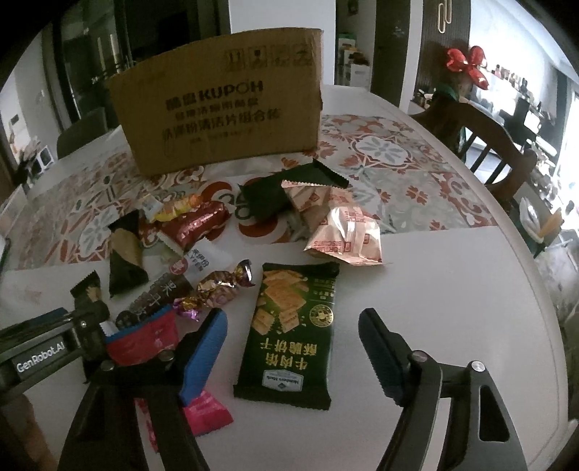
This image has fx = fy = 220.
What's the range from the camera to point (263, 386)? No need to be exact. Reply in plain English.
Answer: Point (263, 386) lies at roughly 0.10 m from the camera.
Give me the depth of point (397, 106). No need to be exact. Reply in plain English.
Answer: The camera is separated from point (397, 106) by 2.07 m.
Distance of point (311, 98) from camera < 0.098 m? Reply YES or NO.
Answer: NO
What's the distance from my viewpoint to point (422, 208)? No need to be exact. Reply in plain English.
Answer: The camera sees point (422, 208) at a depth of 0.19 m.
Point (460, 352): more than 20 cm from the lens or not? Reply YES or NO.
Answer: NO
